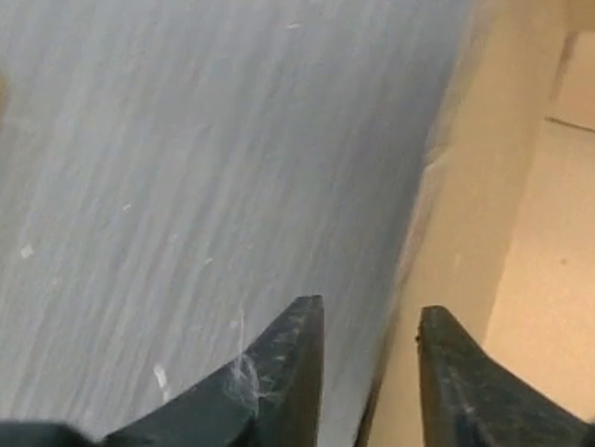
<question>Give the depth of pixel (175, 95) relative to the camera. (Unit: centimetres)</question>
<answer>43.2 centimeters</answer>
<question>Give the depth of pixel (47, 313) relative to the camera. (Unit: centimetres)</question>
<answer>45.5 centimeters</answer>
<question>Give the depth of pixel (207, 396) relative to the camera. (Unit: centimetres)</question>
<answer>9.3 centimeters</answer>
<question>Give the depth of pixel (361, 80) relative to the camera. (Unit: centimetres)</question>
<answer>40.3 centimeters</answer>
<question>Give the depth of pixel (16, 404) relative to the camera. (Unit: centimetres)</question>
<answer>46.2 centimeters</answer>
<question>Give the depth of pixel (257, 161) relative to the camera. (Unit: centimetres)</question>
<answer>41.9 centimeters</answer>
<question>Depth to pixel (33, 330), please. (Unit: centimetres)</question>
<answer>45.8 centimeters</answer>
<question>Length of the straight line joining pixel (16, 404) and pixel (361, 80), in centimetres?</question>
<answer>30.6 centimeters</answer>
